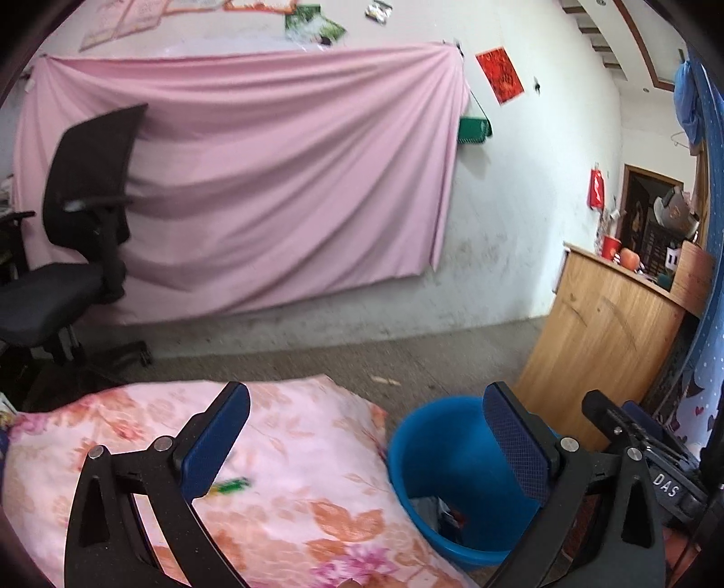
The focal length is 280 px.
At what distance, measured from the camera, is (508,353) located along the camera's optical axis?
1.399m

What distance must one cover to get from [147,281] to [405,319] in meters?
1.132

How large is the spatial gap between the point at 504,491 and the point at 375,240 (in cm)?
89.1

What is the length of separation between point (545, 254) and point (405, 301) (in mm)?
1226

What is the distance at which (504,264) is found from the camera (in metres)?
1.506

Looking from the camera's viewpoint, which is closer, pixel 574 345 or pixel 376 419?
pixel 376 419

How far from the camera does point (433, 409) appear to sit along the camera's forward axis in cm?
34.9

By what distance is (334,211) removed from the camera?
0.913m

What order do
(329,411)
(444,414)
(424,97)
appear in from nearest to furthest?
(329,411) → (444,414) → (424,97)

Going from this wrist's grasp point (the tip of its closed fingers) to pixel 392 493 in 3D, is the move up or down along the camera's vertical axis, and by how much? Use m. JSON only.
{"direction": "down", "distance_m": 0.129}

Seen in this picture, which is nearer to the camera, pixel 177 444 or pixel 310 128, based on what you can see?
pixel 177 444

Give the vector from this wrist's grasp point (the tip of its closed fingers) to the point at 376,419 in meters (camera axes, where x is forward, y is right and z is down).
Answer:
(0.229, 0.018, 0.123)

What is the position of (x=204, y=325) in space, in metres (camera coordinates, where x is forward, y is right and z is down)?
(0.946, -0.611, 0.081)

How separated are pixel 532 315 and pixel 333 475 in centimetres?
218.7

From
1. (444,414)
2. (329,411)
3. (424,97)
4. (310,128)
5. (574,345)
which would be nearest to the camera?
(329,411)

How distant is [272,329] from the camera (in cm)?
107.6

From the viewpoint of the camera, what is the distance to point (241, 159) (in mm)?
722

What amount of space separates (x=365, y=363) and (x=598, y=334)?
885mm

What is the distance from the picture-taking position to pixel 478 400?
372 mm

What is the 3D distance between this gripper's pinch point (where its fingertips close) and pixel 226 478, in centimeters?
16.9

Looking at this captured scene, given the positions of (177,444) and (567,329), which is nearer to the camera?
(177,444)

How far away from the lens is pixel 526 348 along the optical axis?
1484mm

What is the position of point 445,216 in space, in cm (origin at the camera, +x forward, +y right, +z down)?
(109.1, 34.2, -36.9)

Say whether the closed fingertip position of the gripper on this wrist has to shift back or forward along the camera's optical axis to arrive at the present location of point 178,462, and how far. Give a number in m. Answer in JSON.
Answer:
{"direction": "back", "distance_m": 0.076}

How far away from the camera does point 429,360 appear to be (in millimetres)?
1245

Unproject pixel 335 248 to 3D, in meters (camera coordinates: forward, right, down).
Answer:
(0.973, -0.097, -0.198)

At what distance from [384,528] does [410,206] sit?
104.2 centimetres
